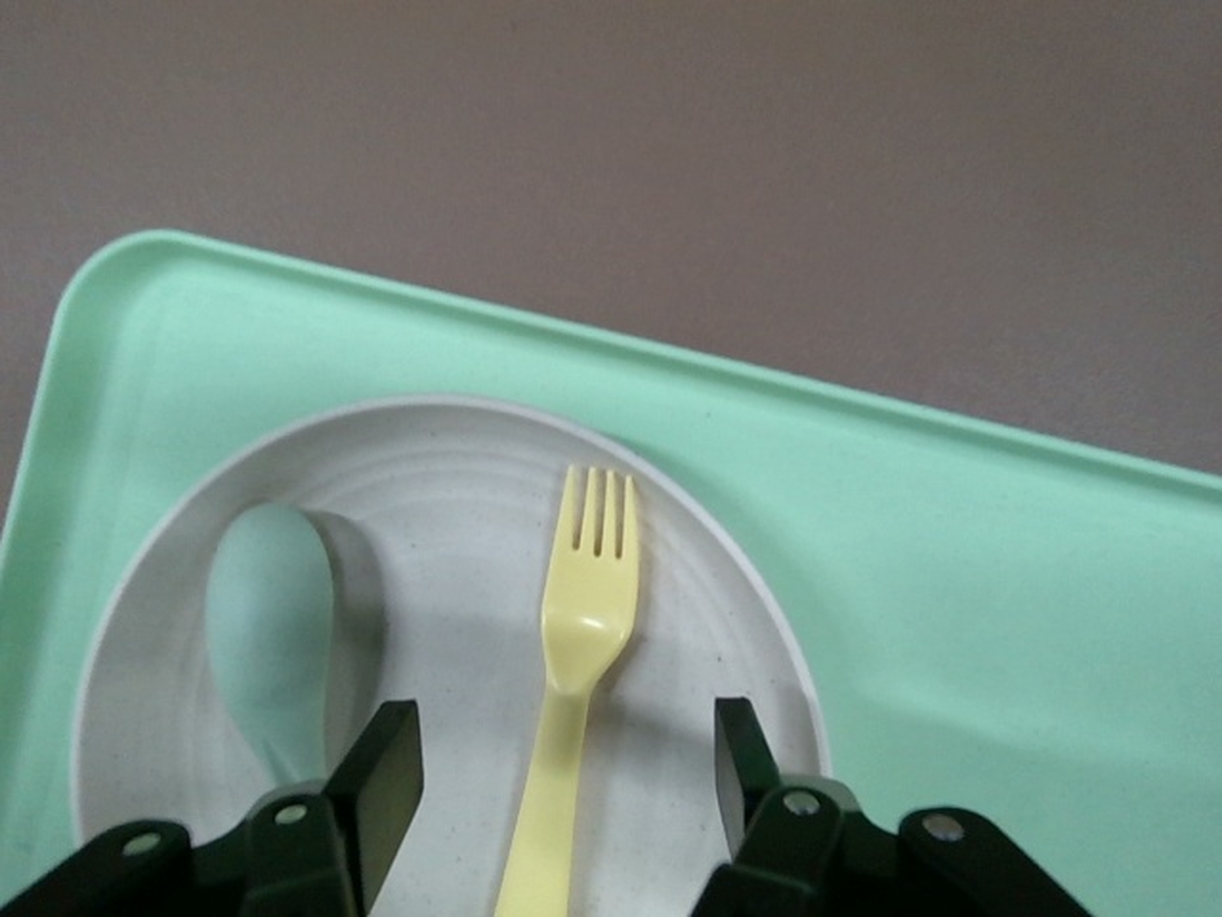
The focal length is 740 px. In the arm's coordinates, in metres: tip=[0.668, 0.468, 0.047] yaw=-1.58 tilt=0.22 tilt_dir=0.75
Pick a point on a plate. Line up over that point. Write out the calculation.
Plate: at (440, 497)
Spot straight below the gripper: (590, 694)
Gap right in the picture: about -0.043 m
Gap up in the picture: about 0.052 m
Picture right, in the arm's axes = (cos(yaw), sin(yaw)) = (cos(-1.58), sin(-1.58)) = (-0.009, -1.000)
Picture up, in the arm's axes = (-sin(yaw), cos(yaw)) = (1.000, -0.009)
Move = gap right * picture right + gap up * picture up = -0.043 * (-0.009, -1.000) + 0.052 * (1.000, -0.009) = (0.052, 0.043) m
Target = tip + move = (0.668, 0.468) + (0.052, 0.043) = (0.720, 0.511) m
Length of the move = sqrt(0.052^2 + 0.043^2) = 0.067 m
Lined up before the move (within 0.02 m)? 0.067 >= 0.02, so no
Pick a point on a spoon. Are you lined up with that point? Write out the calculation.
Spoon: at (268, 621)
Spot straight below the gripper: (590, 694)
Gap right in the picture: about -0.081 m
Gap up in the picture: about 0.020 m
Picture right, in the arm's axes = (cos(yaw), sin(yaw)) = (cos(-1.58), sin(-1.58)) = (-0.009, -1.000)
Picture up, in the arm's axes = (-sin(yaw), cos(yaw)) = (1.000, -0.009)
Move = gap right * picture right + gap up * picture up = -0.081 * (-0.009, -1.000) + 0.020 * (1.000, -0.009) = (0.021, 0.081) m
Target = tip + move = (0.668, 0.468) + (0.021, 0.081) = (0.689, 0.549) m
Length of the move = sqrt(0.021^2 + 0.081^2) = 0.084 m
Lined up (within 0.02 m)? 0.084 >= 0.02, so no
